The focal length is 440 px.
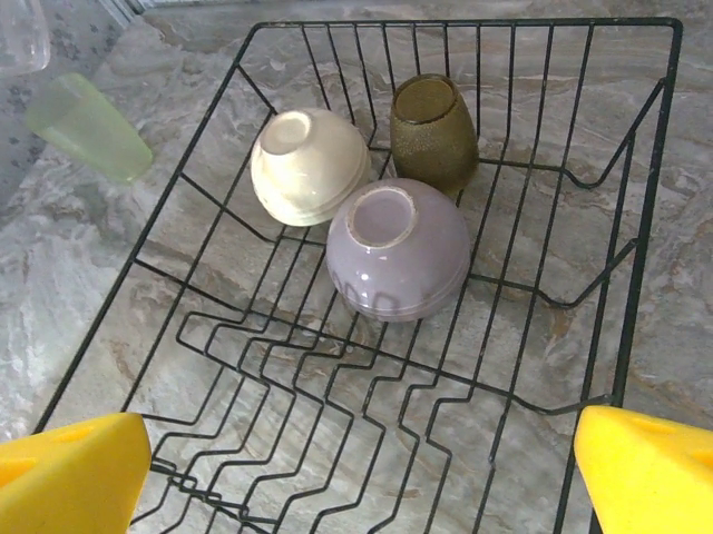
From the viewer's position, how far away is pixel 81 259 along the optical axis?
51.3cm

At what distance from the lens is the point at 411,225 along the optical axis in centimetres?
29.3

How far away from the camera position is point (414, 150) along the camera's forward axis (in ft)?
1.089

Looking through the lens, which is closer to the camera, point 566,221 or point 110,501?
point 110,501

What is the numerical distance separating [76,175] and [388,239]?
50.6 cm

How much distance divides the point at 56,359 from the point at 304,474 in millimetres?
315

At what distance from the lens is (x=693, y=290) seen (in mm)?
310

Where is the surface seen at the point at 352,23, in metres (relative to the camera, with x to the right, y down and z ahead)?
(-0.004, -0.200, 0.354)

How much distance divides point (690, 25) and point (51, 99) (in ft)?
2.106

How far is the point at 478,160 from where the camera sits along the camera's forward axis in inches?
14.52

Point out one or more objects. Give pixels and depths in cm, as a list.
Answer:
- pale green cup [88,128]: 46.2 cm
- lilac bowl [398,249]: 29.2 cm

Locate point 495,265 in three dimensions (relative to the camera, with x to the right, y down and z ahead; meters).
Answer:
(0.114, -0.002, 0.361)

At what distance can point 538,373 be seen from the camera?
1.045 ft

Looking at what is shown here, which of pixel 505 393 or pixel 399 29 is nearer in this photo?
pixel 505 393

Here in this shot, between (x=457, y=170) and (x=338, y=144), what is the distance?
102 mm

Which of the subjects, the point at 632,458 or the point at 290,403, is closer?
the point at 632,458

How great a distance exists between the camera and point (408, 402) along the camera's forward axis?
13.30 inches

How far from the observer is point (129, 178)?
53.8 cm
